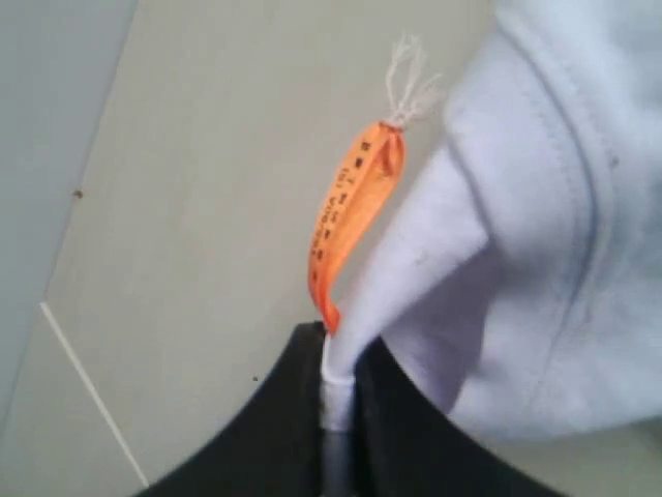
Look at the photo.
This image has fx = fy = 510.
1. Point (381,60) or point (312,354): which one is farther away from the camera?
That's point (381,60).
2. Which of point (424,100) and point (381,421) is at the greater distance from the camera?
Point (424,100) is farther.
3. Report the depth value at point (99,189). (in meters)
0.362 m, roughly.
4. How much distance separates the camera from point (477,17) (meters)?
Approximately 0.192 m.
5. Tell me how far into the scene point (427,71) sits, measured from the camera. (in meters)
Somewhere near 0.206 m.
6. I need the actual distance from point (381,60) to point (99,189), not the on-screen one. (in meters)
0.238 m or so.
